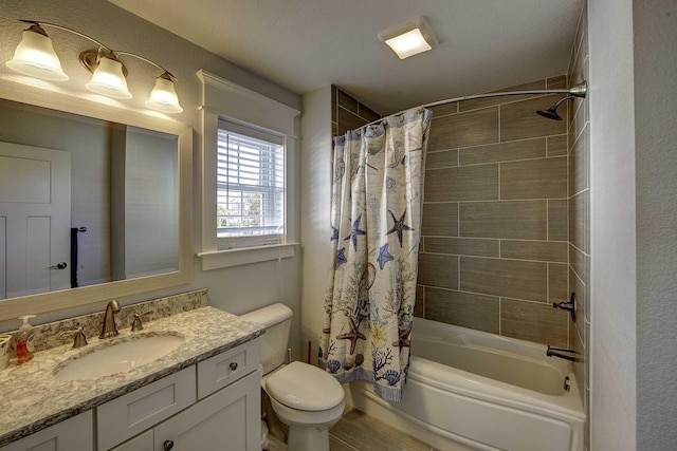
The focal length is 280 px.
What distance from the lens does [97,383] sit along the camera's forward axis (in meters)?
0.87

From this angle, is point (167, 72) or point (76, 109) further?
point (167, 72)

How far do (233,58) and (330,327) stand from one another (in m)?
1.87

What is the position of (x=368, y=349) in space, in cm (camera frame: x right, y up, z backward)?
(20, -83, -184)

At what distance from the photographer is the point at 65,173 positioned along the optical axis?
1144 millimetres

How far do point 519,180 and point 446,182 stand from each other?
1.74ft

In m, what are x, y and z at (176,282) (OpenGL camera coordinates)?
(-0.87, -0.31, -1.47)

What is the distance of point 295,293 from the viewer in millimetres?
2180

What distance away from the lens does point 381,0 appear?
49.1 inches

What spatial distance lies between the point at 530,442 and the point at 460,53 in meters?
2.14

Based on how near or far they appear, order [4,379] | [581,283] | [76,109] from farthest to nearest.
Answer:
1. [581,283]
2. [76,109]
3. [4,379]

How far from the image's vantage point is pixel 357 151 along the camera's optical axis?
1917mm

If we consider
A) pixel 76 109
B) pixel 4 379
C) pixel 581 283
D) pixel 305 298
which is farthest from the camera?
pixel 305 298

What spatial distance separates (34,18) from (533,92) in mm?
2208

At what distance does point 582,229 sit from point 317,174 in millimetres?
1616

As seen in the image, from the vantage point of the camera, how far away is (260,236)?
77.4 inches

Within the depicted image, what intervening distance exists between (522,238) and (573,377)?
91 cm

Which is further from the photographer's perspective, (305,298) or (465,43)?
(305,298)

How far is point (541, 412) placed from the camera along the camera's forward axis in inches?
52.8

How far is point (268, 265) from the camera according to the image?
1979mm

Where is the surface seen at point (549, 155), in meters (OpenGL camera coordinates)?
(1.48, 0.49, -1.94)

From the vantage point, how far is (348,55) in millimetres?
1680

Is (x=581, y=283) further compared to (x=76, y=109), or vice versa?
(x=581, y=283)
